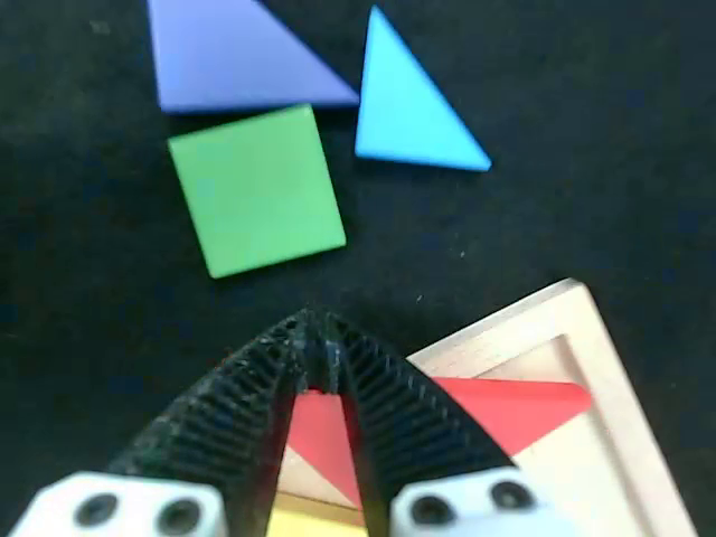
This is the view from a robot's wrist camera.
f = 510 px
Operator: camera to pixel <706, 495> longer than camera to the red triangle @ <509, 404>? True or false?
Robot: true
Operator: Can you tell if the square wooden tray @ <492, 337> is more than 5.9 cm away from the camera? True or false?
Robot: true
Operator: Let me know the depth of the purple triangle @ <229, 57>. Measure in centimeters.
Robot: about 12.8 cm
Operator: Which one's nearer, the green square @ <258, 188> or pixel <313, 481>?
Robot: the green square @ <258, 188>
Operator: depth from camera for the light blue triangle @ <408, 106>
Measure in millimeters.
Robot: about 133 mm
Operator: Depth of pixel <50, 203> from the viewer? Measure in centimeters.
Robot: about 13.3 cm
